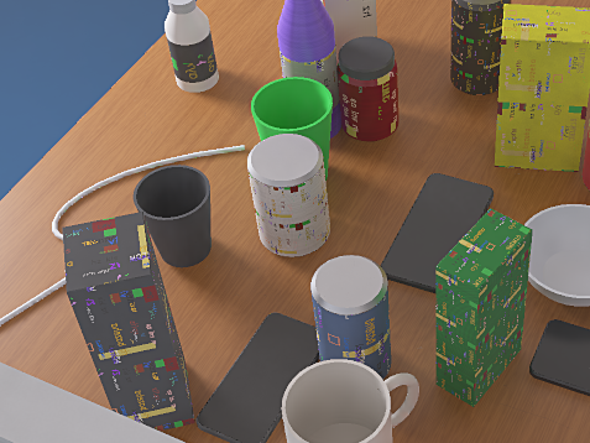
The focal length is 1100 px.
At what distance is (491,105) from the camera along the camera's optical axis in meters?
1.257

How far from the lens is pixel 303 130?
1.102m

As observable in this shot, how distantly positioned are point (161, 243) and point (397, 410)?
0.301 meters

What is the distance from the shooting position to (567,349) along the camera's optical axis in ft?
3.304

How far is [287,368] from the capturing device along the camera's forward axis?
1025mm

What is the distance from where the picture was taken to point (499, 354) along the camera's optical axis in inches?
38.38

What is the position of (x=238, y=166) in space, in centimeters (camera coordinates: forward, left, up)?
(122.6, 6.3, 6.1)

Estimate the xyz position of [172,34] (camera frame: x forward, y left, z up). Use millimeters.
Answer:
(1262, 138, 213)

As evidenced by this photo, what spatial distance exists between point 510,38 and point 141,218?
0.411m

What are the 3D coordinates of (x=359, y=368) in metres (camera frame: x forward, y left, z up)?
(0.913, -0.053, -0.122)

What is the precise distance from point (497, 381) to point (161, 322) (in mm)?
319

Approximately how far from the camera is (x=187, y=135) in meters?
1.268

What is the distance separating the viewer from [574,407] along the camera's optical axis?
3.195 ft

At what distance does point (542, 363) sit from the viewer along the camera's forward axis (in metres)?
1.000

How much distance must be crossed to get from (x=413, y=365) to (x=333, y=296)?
0.458 feet

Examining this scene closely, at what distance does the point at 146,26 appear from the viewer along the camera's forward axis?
7.966 feet
